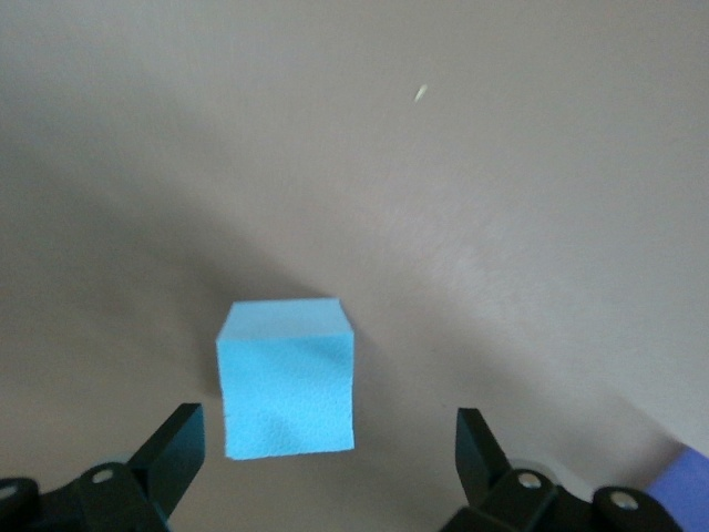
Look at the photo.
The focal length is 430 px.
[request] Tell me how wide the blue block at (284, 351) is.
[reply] The blue block at (284, 351) has a width of 57 millimetres.
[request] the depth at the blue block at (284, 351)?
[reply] The blue block at (284, 351) lies at roughly 184 millimetres from the camera.
